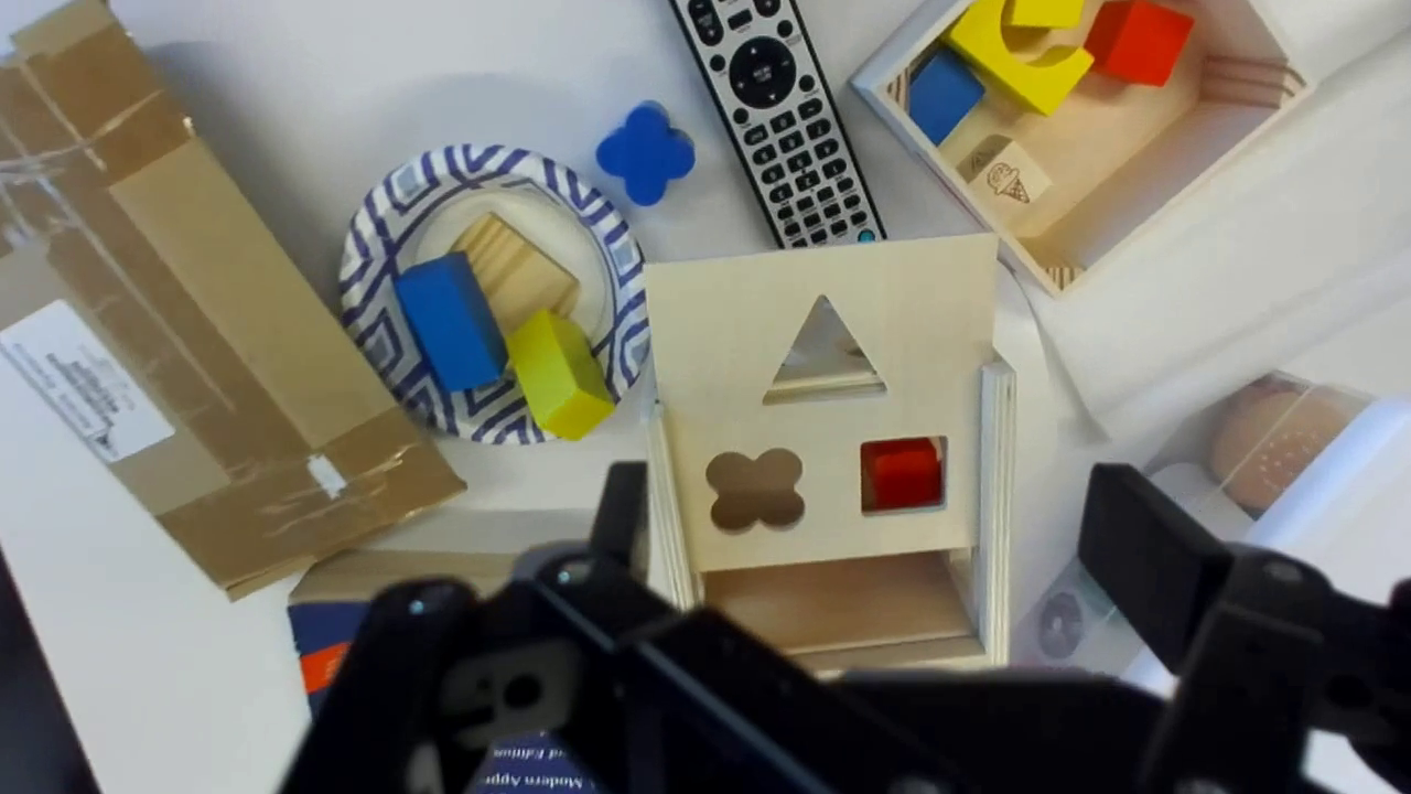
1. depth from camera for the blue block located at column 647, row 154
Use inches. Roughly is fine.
Around 14in.
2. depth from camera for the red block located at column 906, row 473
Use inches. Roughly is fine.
Around 13in.
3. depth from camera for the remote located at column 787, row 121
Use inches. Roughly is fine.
Around 14in.
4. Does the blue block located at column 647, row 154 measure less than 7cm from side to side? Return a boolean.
True
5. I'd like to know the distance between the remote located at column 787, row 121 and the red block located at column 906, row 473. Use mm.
Around 167mm.
